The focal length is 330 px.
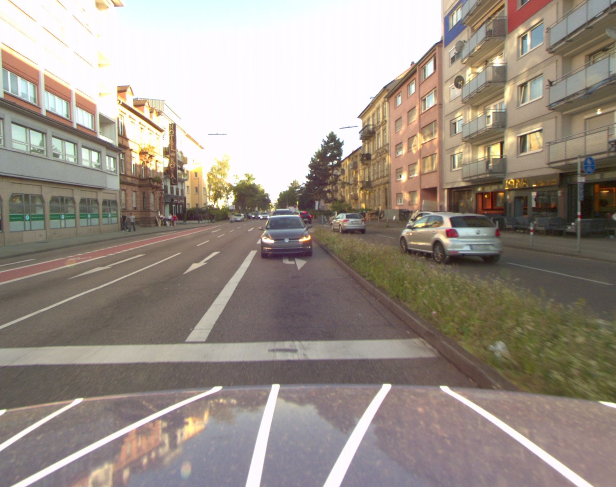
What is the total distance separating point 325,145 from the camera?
194ft

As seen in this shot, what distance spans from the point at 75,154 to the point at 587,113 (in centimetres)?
3141

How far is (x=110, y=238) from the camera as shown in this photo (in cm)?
2276

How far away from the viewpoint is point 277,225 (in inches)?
532

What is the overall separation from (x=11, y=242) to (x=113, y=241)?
18.9 feet

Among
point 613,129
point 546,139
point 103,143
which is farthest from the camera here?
point 103,143

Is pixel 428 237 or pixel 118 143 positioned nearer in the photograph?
pixel 428 237

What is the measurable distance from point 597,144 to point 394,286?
1393cm

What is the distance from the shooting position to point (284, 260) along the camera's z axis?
11.3m

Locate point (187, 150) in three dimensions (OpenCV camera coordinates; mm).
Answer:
(-21333, -16155, 54516)

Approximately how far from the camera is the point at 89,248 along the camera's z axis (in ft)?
58.2

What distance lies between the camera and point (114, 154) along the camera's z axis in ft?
95.7

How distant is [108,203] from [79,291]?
82.7ft

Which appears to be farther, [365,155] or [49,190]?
[365,155]

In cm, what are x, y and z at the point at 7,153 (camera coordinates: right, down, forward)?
(-1690, -504, 1650)

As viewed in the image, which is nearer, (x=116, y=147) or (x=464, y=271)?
(x=464, y=271)

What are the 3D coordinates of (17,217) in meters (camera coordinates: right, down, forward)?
(-17.36, -1.53, 17.85)

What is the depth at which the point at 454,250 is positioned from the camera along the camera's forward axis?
891cm

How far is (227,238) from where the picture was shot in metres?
21.5

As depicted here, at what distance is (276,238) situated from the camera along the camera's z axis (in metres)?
10.8

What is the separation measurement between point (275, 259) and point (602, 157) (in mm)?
13902

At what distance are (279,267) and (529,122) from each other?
17.8 m

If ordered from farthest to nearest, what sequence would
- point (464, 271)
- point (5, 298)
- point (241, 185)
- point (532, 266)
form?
point (241, 185), point (532, 266), point (464, 271), point (5, 298)
